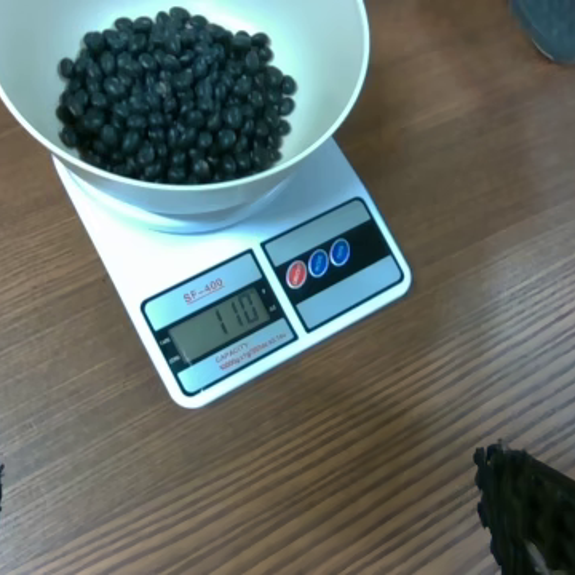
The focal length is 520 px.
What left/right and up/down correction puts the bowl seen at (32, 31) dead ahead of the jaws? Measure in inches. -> left: 4.1 in, then up: 2.9 in
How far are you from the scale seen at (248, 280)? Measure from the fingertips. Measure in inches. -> 7.5 in
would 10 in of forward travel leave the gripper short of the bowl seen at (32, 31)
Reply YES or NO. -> NO
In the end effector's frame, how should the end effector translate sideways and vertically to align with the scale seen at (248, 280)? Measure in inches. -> left: 0.1 in, then down: 1.9 in
